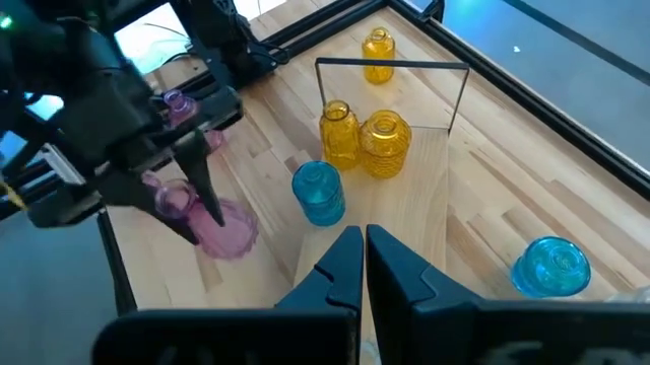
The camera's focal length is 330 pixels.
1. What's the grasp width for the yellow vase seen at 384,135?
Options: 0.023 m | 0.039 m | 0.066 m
0.066 m
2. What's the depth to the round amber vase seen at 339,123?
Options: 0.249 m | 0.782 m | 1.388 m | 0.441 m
0.441 m
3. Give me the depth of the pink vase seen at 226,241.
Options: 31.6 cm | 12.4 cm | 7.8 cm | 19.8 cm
31.6 cm
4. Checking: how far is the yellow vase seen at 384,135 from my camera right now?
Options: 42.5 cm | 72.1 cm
42.5 cm
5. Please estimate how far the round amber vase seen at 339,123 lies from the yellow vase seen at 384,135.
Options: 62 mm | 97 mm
62 mm
